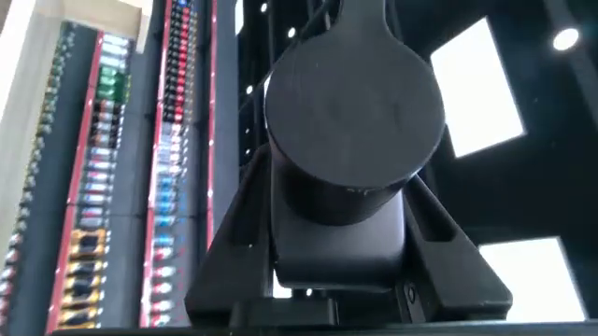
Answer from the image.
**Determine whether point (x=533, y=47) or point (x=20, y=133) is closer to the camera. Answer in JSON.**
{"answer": "point (x=20, y=133)"}

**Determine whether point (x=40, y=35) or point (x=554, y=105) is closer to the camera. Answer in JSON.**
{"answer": "point (x=40, y=35)"}

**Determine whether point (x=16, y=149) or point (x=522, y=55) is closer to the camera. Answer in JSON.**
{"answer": "point (x=16, y=149)"}

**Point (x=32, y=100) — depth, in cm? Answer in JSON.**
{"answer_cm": 54}

